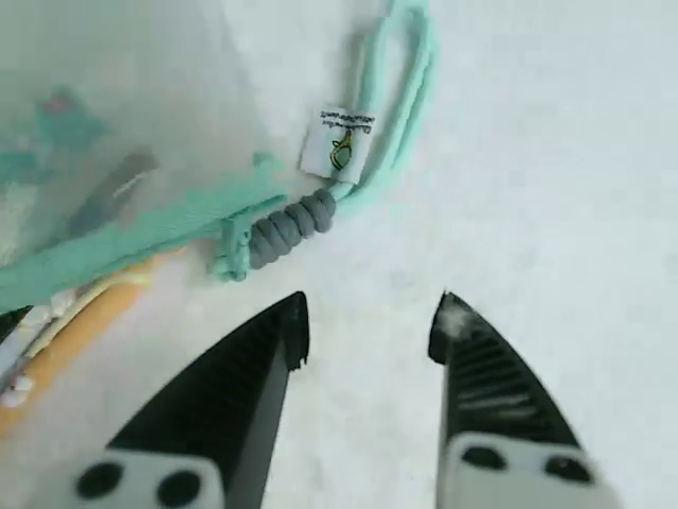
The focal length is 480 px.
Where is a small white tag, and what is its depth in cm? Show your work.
Location: (340, 135)
Edge pixels: (329, 177), (346, 110)
Size in pixels = sqrt((346 - 329)^2 + (177 - 110)^2) = 69 px
True size: about 3.1 cm
Distance from the camera = focal length * true size / size in pixels = 480 * 3.1 / 69 = 21.6 cm
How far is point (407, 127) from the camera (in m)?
0.219
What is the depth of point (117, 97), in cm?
19.9
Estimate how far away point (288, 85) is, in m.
0.215
